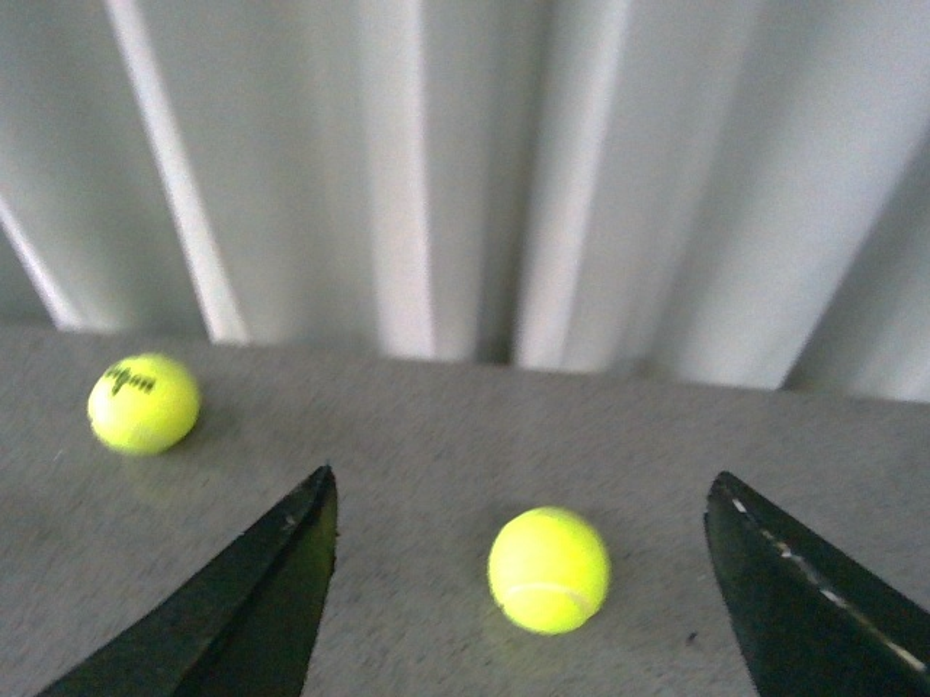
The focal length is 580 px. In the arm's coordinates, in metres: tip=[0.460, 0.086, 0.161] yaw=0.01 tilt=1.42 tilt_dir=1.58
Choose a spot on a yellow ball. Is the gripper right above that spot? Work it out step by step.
Yellow ball: at (551, 571)
Where the gripper would land: below the picture
Error right in the picture ≈ 0.037 m
Error up in the picture ≈ 0.101 m
Picture right, in the arm's axes = (cos(yaw), sin(yaw)) = (cos(0.01), sin(0.01)) = (1.000, 0.010)
Picture up, in the arm's axes = (-sin(yaw), cos(yaw)) = (-0.010, 1.000)
Move = error right × picture right + error up × picture up = 0.037 × (1.000, 0.010) + 0.101 × (-0.010, 1.000) = (0.036, 0.101) m
Goal = tip + move = (0.460, 0.086) + (0.036, 0.101) = (0.496, 0.187) m
Length of the move = √(0.036² + 0.101²) = 0.107 m
Lined up (within 0.02 m)? 0.107 ≥ 0.02, so no
